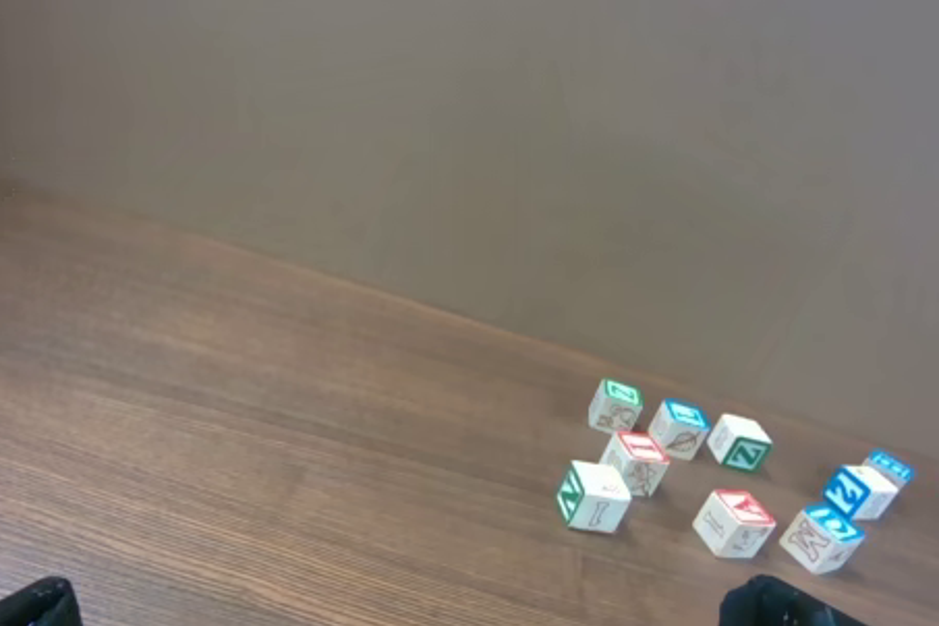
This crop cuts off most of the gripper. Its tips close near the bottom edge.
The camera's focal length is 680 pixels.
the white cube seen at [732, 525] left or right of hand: right
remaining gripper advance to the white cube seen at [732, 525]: 26 cm
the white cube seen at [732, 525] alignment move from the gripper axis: right 19 cm, down 19 cm
